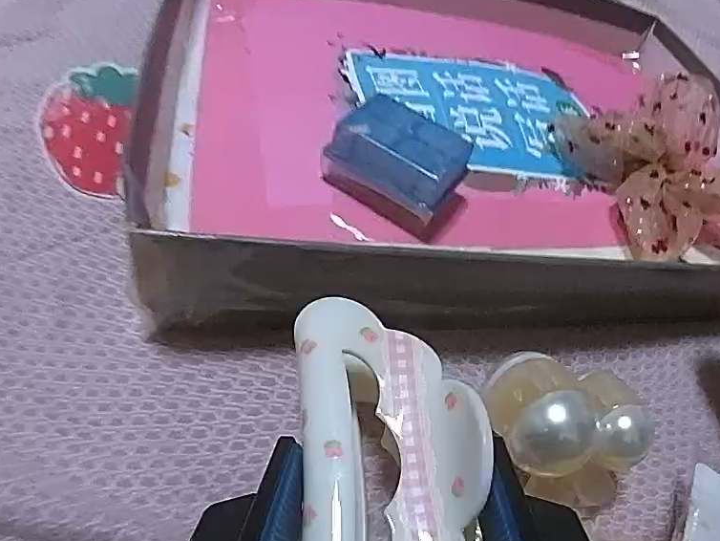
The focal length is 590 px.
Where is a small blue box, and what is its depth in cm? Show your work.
Pixel: (395, 161)
Endpoints: (337, 125), (452, 193)
Size in the image = sqrt((452 - 337)^2 + (193 - 125)^2) = 134 px
Actual size: about 4.4 cm
Depth = focal length * actual size / size in the image = 590 * 4.4 / 134 = 19.4 cm
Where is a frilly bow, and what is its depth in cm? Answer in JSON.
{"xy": [655, 152], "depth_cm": 23.2}
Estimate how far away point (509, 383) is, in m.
0.14
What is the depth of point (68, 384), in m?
0.14
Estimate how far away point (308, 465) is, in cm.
11.1
